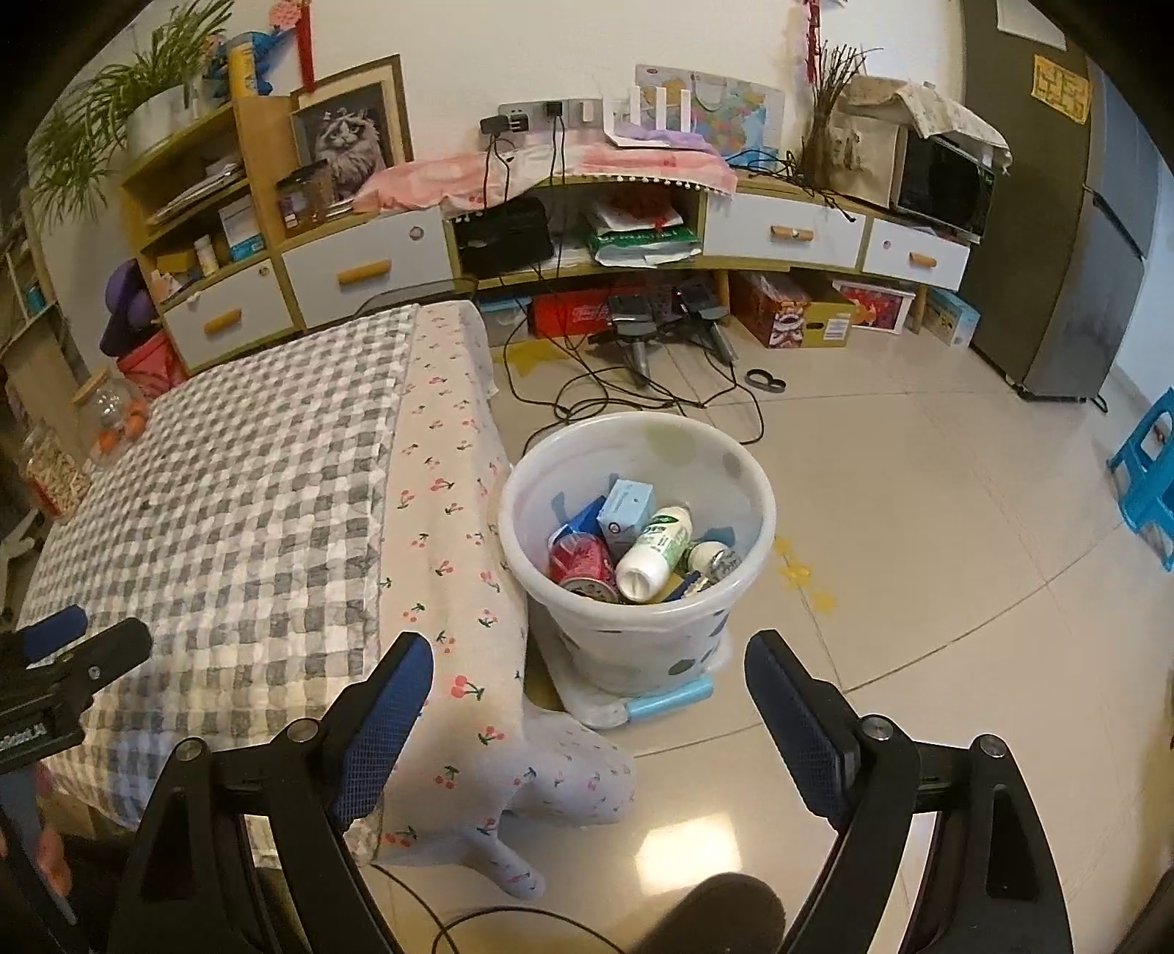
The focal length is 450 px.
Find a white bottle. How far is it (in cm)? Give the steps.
Pixel: (642, 574)
Opposite edges: (636, 539), (674, 566)
Span in the image = √((674 − 636)² + (566 − 539)²) = 47 px
Actual span ≈ 3.4 cm
Depth = focal length × actual span ÷ span in the image = 450 × 3.4 ÷ 47 = 32.6 cm
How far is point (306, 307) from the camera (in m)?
0.773
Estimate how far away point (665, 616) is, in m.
0.239
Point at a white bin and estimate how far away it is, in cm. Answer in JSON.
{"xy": [633, 650], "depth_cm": 29.4}
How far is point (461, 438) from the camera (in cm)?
34.1
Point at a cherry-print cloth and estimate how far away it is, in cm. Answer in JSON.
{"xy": [483, 753], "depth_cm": 19.2}
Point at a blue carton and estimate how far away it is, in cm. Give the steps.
Pixel: (629, 505)
Opposite edges: (604, 504), (643, 527)
Span in the image = √((643 − 604)² + (527 − 504)²) = 45 px
Actual span ≈ 3.9 cm
Depth = focal length × actual span ÷ span in the image = 450 × 3.9 ÷ 45 = 39.0 cm
